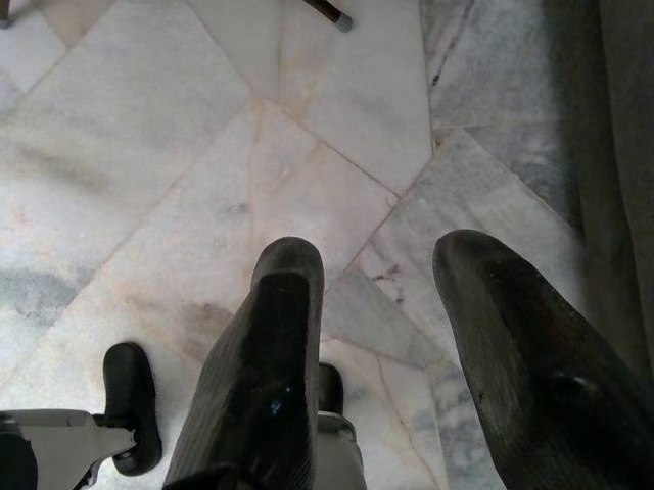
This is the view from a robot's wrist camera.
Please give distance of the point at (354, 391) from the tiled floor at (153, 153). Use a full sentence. Measured point to point, the point at (354, 391) and the tiled floor at (153, 153) are 506 mm apart.
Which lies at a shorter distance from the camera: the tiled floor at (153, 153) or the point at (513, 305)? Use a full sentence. In this photo, of the tiled floor at (153, 153) and the point at (513, 305), the one closer to the camera is the point at (513, 305).
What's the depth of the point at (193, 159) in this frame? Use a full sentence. Seen from the camera, the point at (193, 159) lies at a depth of 687 mm.
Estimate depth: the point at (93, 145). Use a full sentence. The point at (93, 145) lies at roughly 696 mm from the camera.
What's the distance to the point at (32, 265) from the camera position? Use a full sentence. Looking through the camera, the point at (32, 265) is about 668 mm away.
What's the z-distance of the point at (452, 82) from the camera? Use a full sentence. The distance from the camera to the point at (452, 82) is 700 mm.
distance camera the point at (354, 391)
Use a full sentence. In camera coordinates, the point at (354, 391) has a depth of 638 mm.
